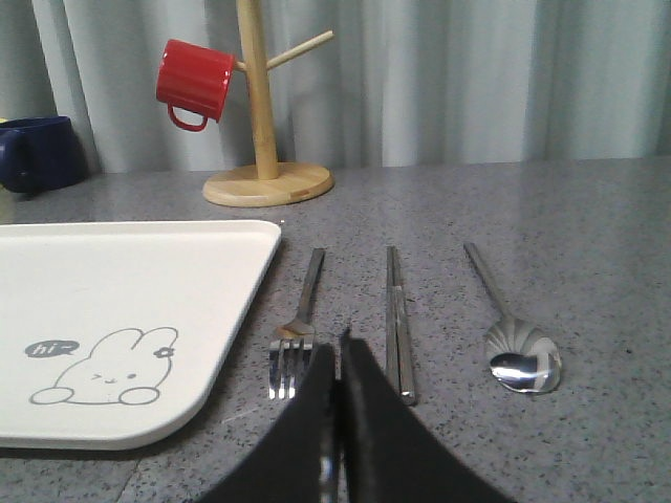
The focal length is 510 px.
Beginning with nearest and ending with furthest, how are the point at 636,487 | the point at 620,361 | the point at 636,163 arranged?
the point at 636,487 → the point at 620,361 → the point at 636,163

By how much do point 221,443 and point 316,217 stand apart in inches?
11.52

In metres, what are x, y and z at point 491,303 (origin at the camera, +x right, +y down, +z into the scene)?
(0.103, 0.042, 0.337)

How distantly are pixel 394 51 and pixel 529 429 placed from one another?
48.1 centimetres

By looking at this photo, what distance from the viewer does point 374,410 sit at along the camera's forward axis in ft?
0.273

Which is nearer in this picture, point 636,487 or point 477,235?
point 636,487

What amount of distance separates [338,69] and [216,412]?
0.481 metres

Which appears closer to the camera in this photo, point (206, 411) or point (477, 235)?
point (206, 411)

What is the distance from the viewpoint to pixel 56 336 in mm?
323

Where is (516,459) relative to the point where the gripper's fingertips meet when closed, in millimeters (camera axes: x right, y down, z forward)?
(74, 60, 101)

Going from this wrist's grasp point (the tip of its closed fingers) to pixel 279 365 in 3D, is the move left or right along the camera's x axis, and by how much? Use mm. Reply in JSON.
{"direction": "left", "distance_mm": 30}

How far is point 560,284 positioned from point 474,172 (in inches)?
11.23

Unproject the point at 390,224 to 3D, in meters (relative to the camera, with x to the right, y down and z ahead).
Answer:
(0.054, -0.013, 0.475)

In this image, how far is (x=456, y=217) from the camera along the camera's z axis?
48.4 cm

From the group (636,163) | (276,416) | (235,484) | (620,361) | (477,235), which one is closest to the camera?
(235,484)

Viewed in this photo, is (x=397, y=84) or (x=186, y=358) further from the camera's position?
(x=397, y=84)

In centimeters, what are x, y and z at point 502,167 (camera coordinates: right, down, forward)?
(20.9, -8.9, 63.5)

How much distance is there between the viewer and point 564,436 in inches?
8.96

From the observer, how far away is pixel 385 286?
0.365 meters

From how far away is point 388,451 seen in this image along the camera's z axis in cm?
7.2

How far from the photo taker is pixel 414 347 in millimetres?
295

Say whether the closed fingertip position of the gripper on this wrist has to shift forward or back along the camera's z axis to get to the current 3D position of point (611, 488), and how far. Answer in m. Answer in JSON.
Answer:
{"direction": "forward", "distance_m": 0.085}

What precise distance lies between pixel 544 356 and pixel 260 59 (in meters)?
0.409

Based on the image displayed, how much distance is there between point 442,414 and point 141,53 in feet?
1.996

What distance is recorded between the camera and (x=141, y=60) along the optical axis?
670mm

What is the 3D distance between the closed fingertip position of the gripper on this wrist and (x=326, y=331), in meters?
0.200

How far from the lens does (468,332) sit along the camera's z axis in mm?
307
